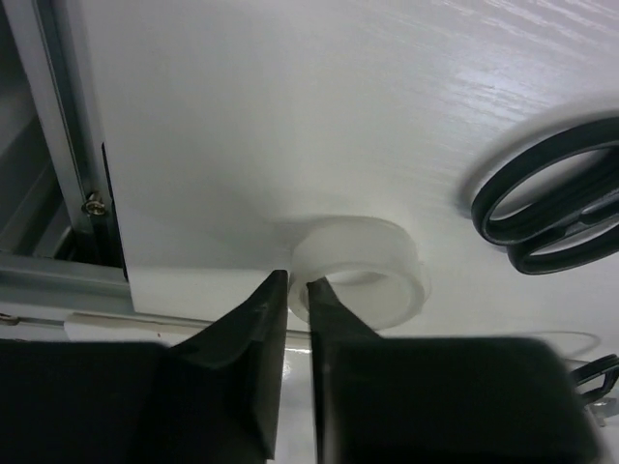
Out of the surface at (377, 200) and the surface at (100, 343), which one is the farther away?
=> The surface at (377, 200).
Would the surface at (369, 199) be farther from the viewpoint than the surface at (110, 216)? Reply YES or NO.
=> NO.
the depth at the surface at (415, 113), in cm?
=> 10.2 centimetres.
What's the depth of the surface at (422, 72) in this frame, in cm?
=> 9.4 centimetres.
Camera-to-surface at (85, 62) range, in cm?
=> 9.2 centimetres.
